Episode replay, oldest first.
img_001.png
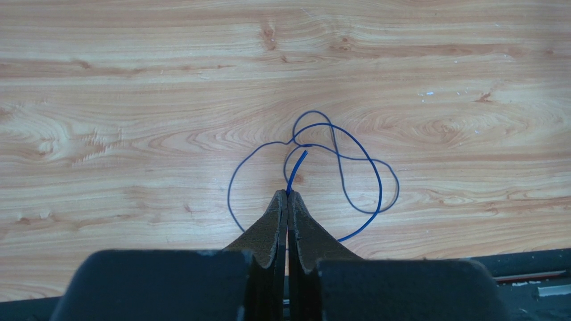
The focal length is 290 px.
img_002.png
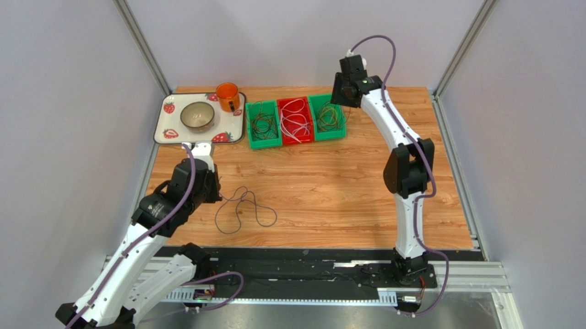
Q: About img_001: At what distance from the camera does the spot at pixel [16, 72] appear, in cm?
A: roughly 31.5 centimeters
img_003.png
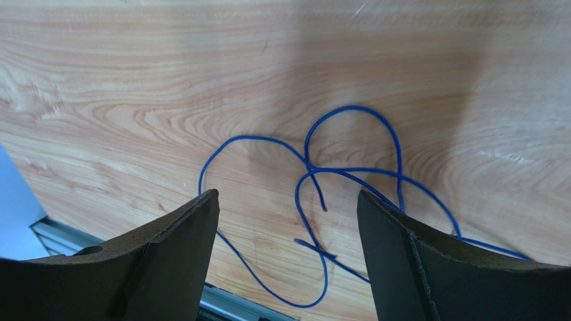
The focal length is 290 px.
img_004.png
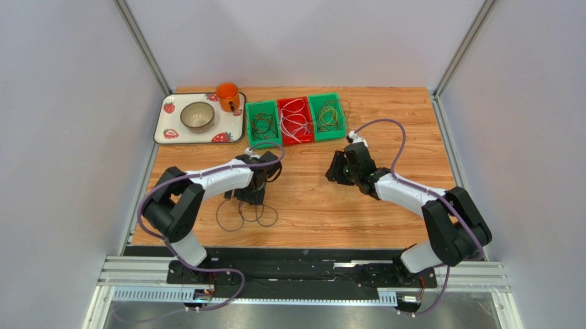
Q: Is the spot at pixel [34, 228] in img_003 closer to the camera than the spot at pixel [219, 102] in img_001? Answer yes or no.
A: no
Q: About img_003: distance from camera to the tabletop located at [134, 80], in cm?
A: roughly 17.5 centimeters
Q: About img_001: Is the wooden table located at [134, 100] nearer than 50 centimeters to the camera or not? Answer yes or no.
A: yes
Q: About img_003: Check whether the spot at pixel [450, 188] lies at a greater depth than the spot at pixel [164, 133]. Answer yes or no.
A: no
